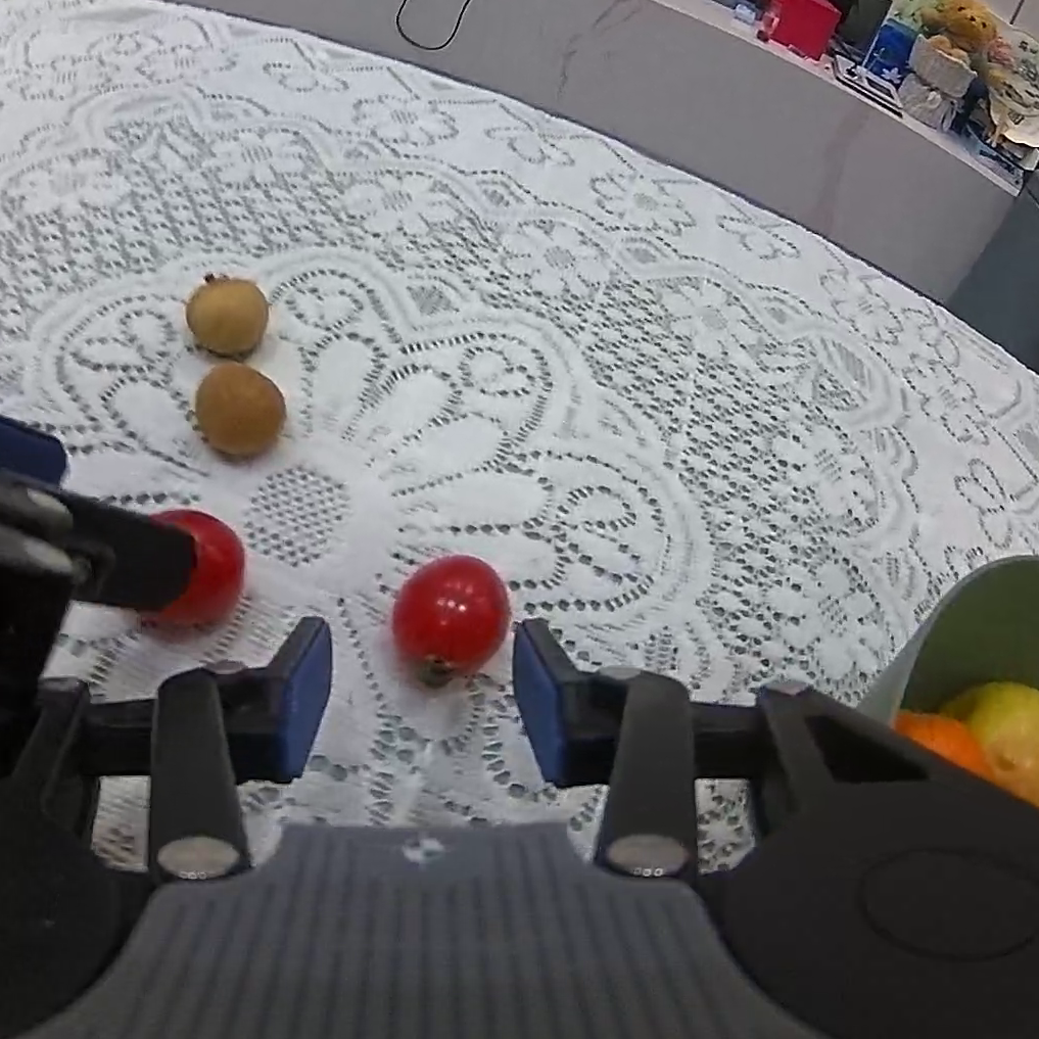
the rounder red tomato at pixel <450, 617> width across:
3.1 centimeters.
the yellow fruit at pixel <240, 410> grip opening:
2.8 centimeters.
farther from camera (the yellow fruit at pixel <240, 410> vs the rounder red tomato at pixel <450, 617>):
The yellow fruit.
